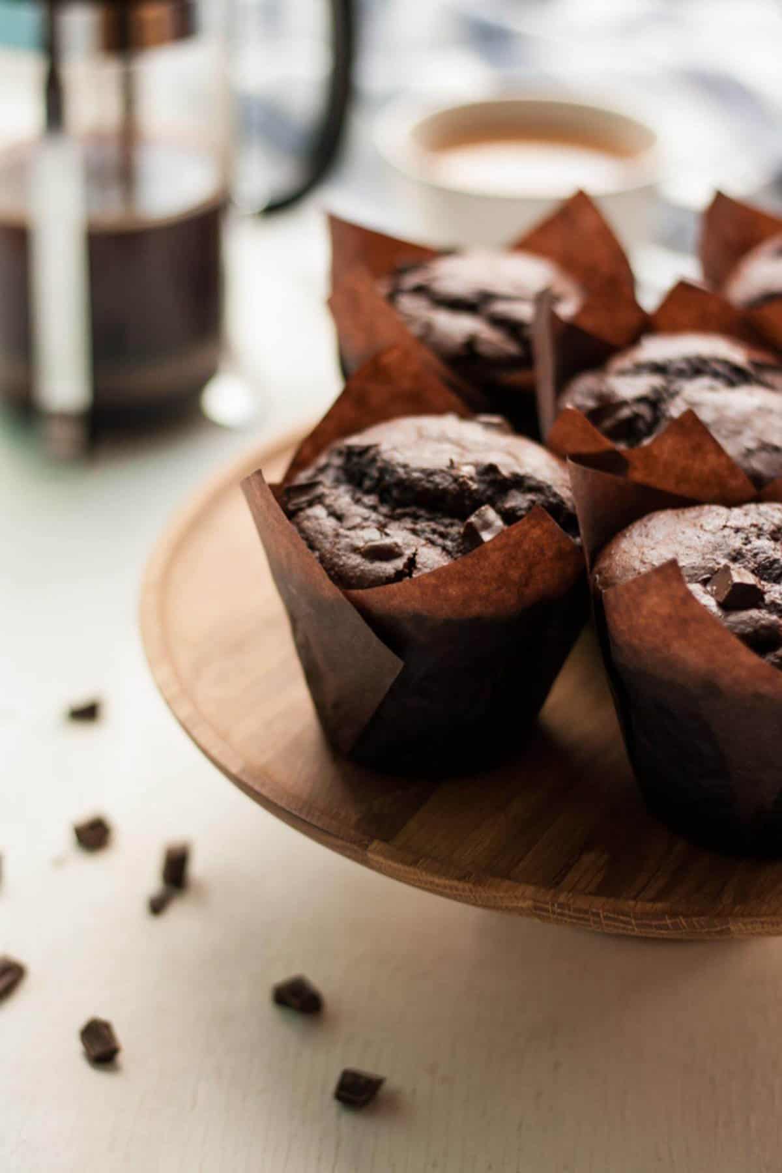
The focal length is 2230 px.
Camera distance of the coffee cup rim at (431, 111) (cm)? about 75.3 cm
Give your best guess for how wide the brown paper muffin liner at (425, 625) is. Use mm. about 90 mm
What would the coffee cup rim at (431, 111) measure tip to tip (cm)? about 9.5 cm
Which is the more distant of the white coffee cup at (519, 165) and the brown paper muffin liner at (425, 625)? the white coffee cup
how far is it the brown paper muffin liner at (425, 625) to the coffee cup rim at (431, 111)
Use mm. about 310 mm
